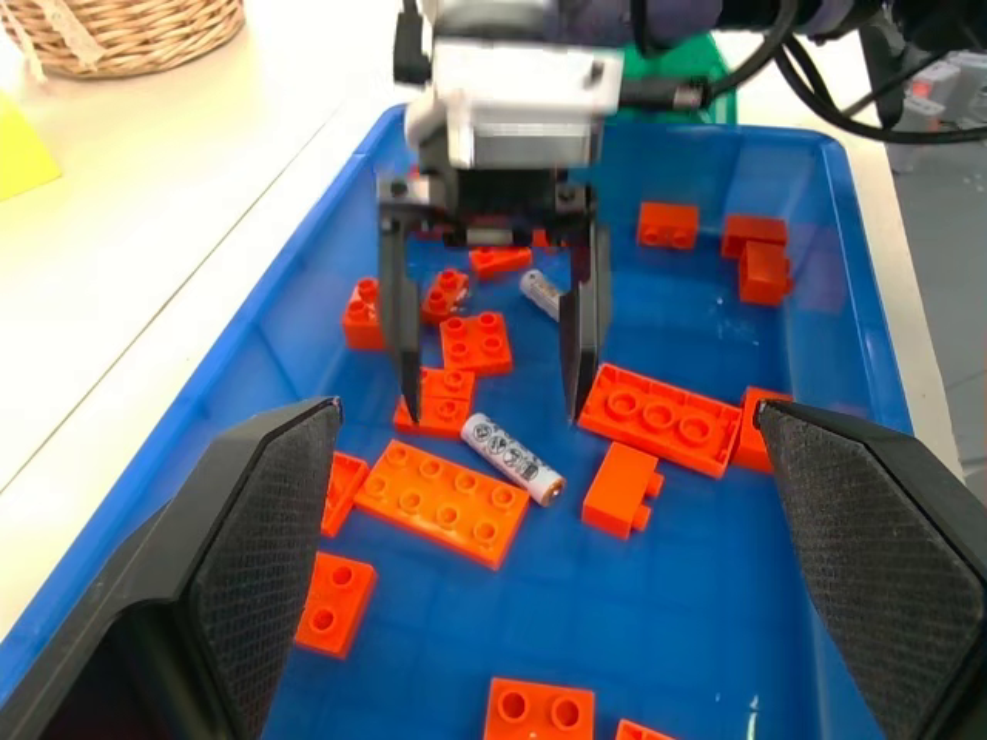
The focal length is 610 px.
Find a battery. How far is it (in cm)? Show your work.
Pixel: (501, 450)
Opposite edges: (465, 422), (556, 494)
Apparent size = √((556 − 465)² + (494 − 422)²) = 116 px
Physical size ≈ 4.6 cm
Depth = focal length × physical size ÷ apparent size = 610 × 4.6 ÷ 116 = 24.2 cm
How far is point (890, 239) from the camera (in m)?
0.328
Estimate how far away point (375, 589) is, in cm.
21.2
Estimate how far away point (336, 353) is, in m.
0.281
